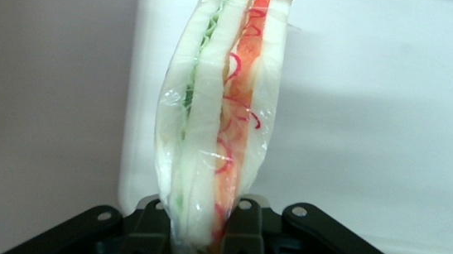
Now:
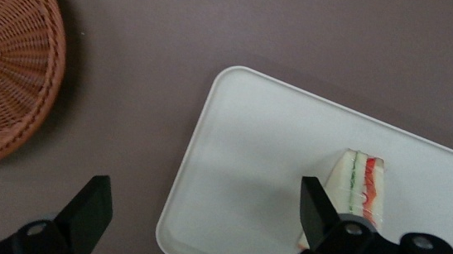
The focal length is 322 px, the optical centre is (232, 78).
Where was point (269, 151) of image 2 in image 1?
hidden
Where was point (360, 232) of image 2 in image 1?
on the gripper
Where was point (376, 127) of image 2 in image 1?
out of view
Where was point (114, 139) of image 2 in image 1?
[33, 95]
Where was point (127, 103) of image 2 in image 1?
[36, 41]
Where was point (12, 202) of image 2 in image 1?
out of view
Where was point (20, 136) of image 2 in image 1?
out of view
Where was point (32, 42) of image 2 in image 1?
out of view
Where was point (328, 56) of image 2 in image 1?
out of view
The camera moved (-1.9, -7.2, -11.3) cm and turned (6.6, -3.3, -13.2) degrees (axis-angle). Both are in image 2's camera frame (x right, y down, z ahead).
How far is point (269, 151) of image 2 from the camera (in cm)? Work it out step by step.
Match in image 1: hidden, so can't triangulate
Estimated depth ≈ 40.9 cm
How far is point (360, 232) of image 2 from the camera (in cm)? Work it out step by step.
Match in image 1: it moves with the camera, so can't triangulate
Estimated depth ≈ 10.1 cm
